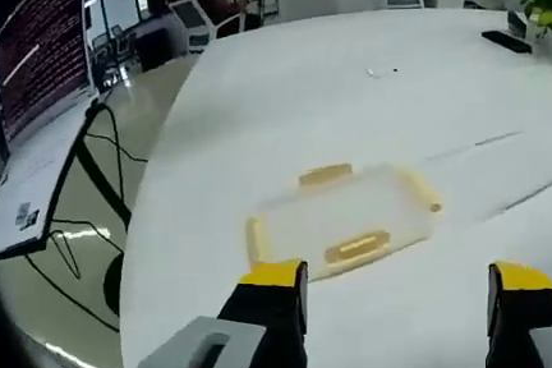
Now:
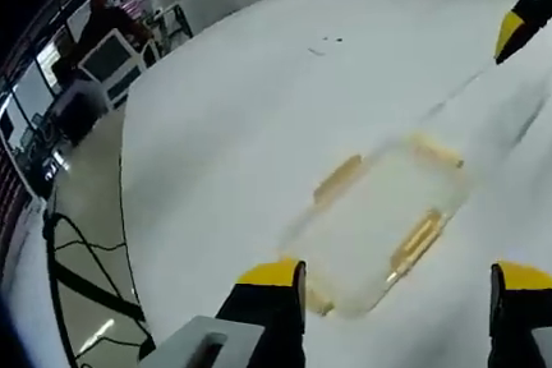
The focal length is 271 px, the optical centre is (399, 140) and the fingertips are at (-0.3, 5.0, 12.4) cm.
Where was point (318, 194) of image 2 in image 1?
[303, 181]
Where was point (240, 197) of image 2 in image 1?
[247, 163]
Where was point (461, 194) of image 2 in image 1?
[423, 233]
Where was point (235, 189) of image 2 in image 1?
[246, 156]
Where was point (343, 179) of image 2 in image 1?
[329, 179]
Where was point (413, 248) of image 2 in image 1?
[350, 254]
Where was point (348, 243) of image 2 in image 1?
[306, 229]
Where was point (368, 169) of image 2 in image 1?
[357, 181]
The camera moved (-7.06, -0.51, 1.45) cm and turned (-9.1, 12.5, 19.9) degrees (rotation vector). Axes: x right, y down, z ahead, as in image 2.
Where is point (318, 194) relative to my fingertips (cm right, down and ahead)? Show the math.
Same point in image 1: (303, 181)
Lens distortion: small
Corrected for the turn = (303, 181) rotated by (9.1, -12.5, -19.9) degrees = (249, 184)
Disparity in x = 249 - 318 = -69 px
Pixels from centre = 249 - 399 = -150 px
Depth = (focal length * move right - pixels from centre * move ahead) / disparity = (271 * (-7.06) - (-150) * 1.45) / (-69) = (-1913.26 - (-217.5)) / (-69) = -1695.76 / (-69) = 24.6 cm
Right of the camera ≈ -7.6 cm
Down from the camera ≈ 5.2 cm
Offset = (right, down, depth) - fingertips = (-7.6, 5.2, 24.6) - (-0.3, 5.0, 12.4) = (-7.3, 0.2, 12.2) cm
Between the fingers? no
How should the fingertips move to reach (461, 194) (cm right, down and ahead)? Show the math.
Same point in image 1: (423, 233)
Lens distortion: small
Corrected for the turn = (423, 233) rotated by (9.1, -12.5, -19.9) degrees = (387, 184)
Disparity in x = 387 - 461 = -74 px
Pixels from centre = 387 - 399 = -12 px
Depth = (focal length * move right - pixels from centre * move ahead) / disparity = (271 * (-7.06) - (-12) * 1.45) / (-74) = (-1913.26 - (-17.4)) / (-74) = -1895.86 / (-74) = 25.6 cm
Right of the camera ≈ 6.1 cm
Down from the camera ≈ 5.3 cm
Offset = (right, down, depth) - fingertips = (6.1, 5.3, 25.6) - (-0.3, 5.0, 12.4) = (6.4, 0.3, 13.2) cm
Between the fingers? no
